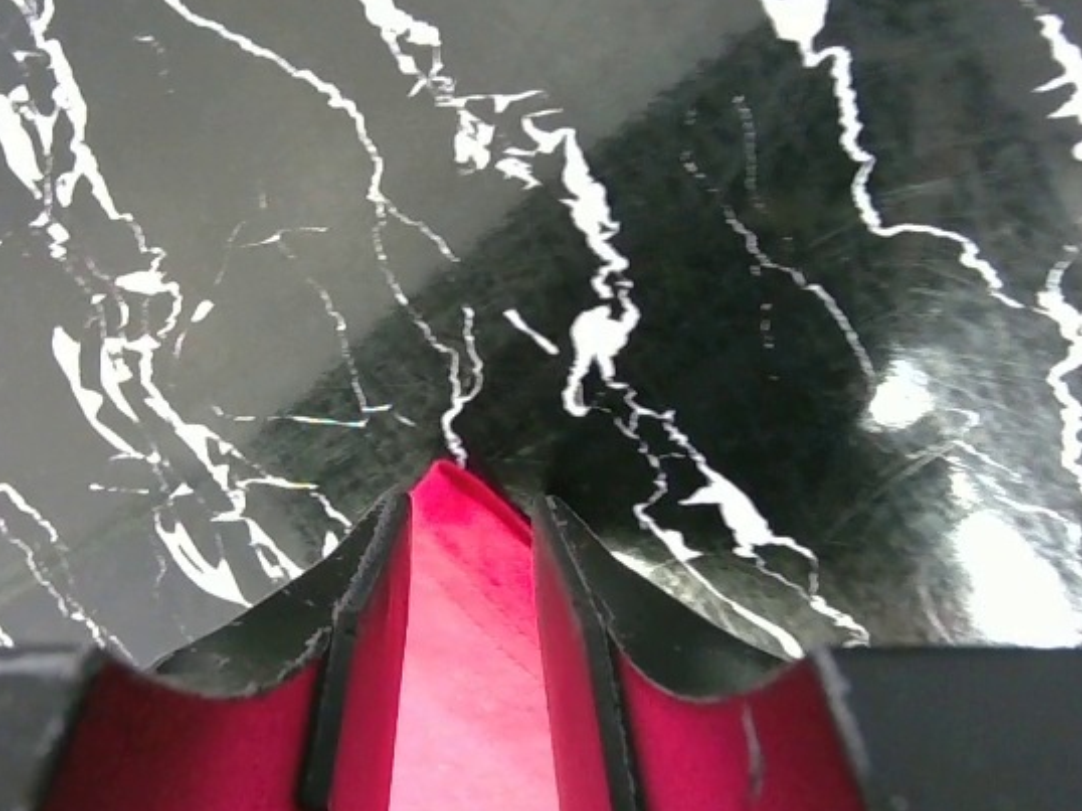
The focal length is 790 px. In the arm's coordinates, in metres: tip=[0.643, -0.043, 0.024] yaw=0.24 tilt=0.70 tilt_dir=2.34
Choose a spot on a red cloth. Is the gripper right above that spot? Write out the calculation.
Red cloth: pixel (473, 791)
Going straight down, the gripper lands at: (484, 497)
Error right in the picture ≈ -0.004 m
Error up in the picture ≈ -0.076 m
Picture right, in the arm's axes = (cos(yaw), sin(yaw)) = (cos(0.24), sin(0.24)) = (0.971, 0.238)
Picture up, in the arm's axes = (-sin(yaw), cos(yaw)) = (-0.238, 0.971)
Move = error right × picture right + error up × picture up = -0.004 × (0.971, 0.238) + (-0.076) × (-0.238, 0.971) = (0.014, -0.075) m
Goal = tip + move = (0.643, -0.043) + (0.014, -0.075) = (0.657, -0.118) m
Length of the move = √(0.014² + (-0.075)²) = 0.076 m
Lined up (within 0.02 m)? 0.076 ≥ 0.02, so no
